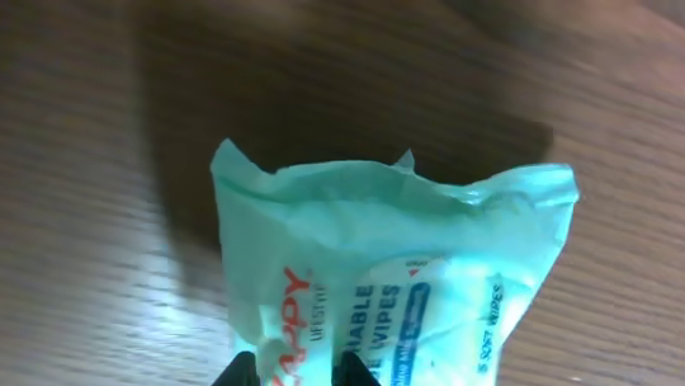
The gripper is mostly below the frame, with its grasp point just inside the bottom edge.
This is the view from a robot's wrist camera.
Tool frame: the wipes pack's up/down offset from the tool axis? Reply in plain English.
Go 2.6 cm up.

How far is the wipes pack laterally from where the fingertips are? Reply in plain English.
It comes to 2.2 cm right.

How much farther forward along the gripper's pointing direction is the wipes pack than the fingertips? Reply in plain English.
0.5 cm along the approach axis.

